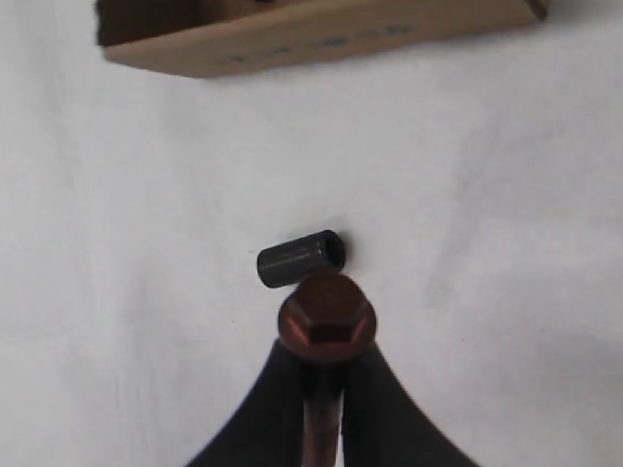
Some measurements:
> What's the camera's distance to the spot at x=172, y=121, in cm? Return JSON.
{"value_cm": 24.5}
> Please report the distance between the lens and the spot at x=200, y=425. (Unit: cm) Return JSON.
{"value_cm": 26.6}
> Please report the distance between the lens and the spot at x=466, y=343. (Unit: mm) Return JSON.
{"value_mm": 185}
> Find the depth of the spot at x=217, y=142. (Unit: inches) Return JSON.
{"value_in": 9.1}
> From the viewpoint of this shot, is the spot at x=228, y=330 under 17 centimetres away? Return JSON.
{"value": false}
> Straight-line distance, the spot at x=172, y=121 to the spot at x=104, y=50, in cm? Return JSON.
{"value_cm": 6.3}
